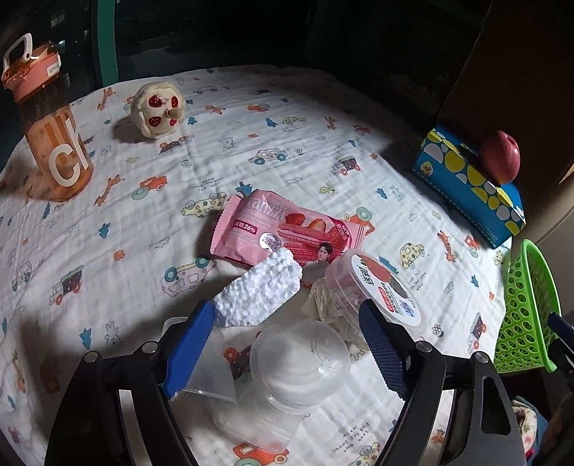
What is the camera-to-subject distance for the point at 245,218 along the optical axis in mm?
193

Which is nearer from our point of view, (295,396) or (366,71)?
(295,396)

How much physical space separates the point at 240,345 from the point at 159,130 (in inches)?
11.57

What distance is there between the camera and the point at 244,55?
1.503 feet

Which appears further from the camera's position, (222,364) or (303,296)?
(303,296)

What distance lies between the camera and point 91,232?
0.572 feet

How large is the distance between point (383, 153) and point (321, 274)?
0.274m

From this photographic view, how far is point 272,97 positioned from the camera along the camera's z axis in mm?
404

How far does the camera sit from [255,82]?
1.460ft

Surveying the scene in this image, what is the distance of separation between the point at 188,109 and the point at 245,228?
0.977 ft

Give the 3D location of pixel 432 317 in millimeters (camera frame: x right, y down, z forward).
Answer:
(153, 87, 188)

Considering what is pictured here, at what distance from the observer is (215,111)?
33.7 cm

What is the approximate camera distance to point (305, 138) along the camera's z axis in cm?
32.5

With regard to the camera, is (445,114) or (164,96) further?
(445,114)

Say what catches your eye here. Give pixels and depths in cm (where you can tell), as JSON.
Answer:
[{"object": "white rough foam chunk", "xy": [259, 294], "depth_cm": 13.3}, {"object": "pink glossy foil snack wrapper", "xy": [281, 228], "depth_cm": 20.1}, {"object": "white crinkled cotton tablecloth", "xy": [285, 148], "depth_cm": 30.0}, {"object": "clear smooth plastic cup", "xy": [296, 364]}]

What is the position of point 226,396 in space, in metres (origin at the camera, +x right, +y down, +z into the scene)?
(-0.033, 0.088, 0.095)

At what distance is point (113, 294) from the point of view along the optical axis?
0.489 ft

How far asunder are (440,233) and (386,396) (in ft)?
0.741
